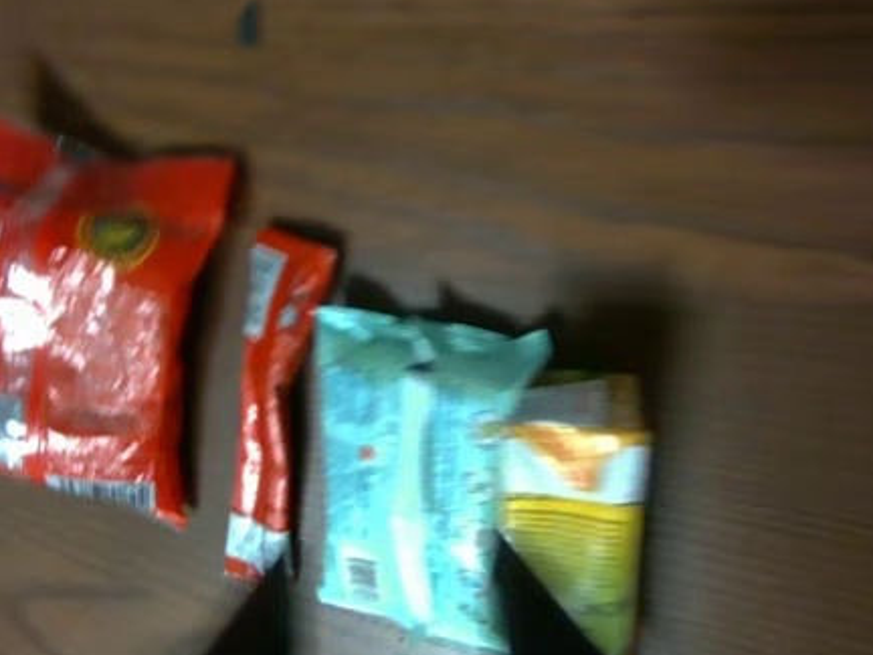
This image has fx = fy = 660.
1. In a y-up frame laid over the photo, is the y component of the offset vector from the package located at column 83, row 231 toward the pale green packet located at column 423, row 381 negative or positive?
Negative.
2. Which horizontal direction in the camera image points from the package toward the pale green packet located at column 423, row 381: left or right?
Right.
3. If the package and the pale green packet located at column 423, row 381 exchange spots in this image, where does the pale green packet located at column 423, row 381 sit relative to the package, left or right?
Left.
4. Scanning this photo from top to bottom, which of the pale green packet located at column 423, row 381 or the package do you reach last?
The pale green packet.
